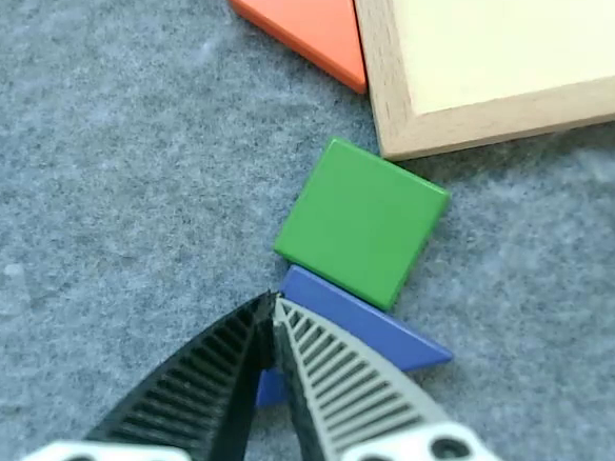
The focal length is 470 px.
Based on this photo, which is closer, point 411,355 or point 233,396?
point 233,396

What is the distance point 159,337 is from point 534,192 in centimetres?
11.3

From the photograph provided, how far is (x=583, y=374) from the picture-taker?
0.411ft

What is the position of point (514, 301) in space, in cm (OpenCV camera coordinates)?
(5.5, 1.9, 12.9)

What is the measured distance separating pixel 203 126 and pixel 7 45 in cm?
7.2

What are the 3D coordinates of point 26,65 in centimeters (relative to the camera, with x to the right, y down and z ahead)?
(-8.9, -5.2, 15.1)

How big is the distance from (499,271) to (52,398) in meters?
0.135

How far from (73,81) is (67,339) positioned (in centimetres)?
7.9

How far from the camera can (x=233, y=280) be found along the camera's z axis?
13.8 centimetres

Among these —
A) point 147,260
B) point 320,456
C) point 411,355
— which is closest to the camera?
point 320,456

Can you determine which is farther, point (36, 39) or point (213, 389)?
point (36, 39)

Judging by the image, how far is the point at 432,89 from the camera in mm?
132

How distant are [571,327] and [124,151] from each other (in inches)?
5.35

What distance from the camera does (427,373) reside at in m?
0.130

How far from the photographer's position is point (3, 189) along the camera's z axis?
149mm

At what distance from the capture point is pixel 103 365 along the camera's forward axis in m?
0.140

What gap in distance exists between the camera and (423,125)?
5.02 inches

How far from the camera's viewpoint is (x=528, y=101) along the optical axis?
0.126 m

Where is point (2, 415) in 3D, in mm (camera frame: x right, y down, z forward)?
(-93, 56, 143)

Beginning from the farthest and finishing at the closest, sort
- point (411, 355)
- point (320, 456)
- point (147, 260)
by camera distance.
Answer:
point (147, 260) > point (411, 355) > point (320, 456)

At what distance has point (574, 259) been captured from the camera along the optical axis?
0.128 m

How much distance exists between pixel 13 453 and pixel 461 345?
0.446 ft

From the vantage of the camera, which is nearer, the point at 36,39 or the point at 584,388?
the point at 584,388
